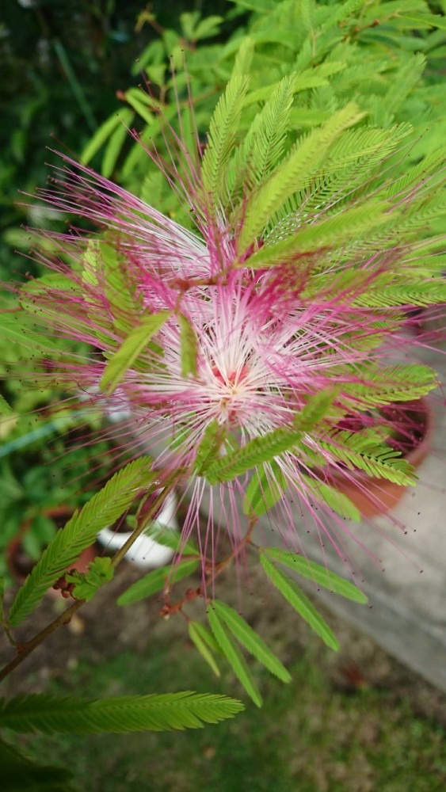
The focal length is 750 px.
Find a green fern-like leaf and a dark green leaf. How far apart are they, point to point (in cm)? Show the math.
Green fern-like leaf: pixel (80, 534), depth ~ 14.0 cm
Dark green leaf: pixel (234, 656), depth ~ 17.6 cm
Offset across the image ~ 4.6 cm
Depth offset = 17.6 - 14.0 = 3.6 cm
Total distance = sqrt(offset across the image**2 + depth offset**2) = sqrt(4.6**2 + 3.6**2) = 5.8 cm
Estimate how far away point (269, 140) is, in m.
0.14
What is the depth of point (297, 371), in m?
0.14
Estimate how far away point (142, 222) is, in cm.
15.6
